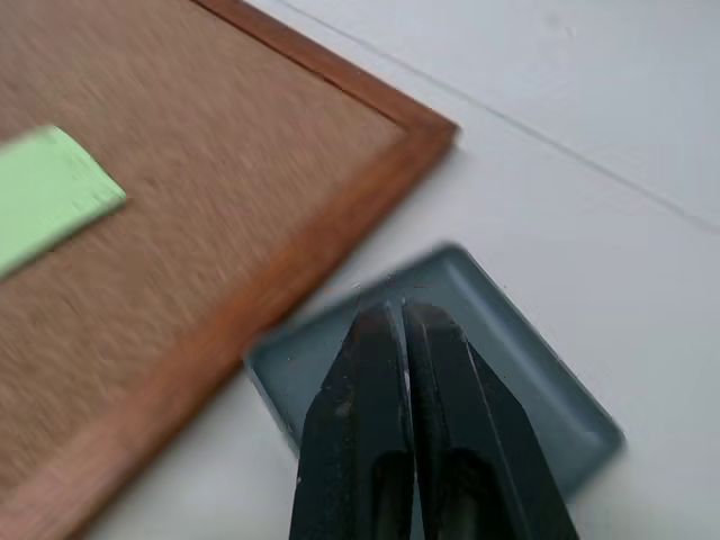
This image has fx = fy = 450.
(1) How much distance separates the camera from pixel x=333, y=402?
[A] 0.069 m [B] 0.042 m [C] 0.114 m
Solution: [A] 0.069 m
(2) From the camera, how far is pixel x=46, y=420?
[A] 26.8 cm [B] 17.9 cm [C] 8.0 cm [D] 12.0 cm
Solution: [D] 12.0 cm
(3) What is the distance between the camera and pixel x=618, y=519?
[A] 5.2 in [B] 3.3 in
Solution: [A] 5.2 in
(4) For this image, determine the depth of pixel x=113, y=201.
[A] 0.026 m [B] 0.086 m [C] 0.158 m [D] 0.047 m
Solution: [C] 0.158 m
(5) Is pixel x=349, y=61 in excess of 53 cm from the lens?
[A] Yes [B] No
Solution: [B] No
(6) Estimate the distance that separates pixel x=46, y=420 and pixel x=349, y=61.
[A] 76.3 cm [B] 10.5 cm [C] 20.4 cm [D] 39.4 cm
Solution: [C] 20.4 cm
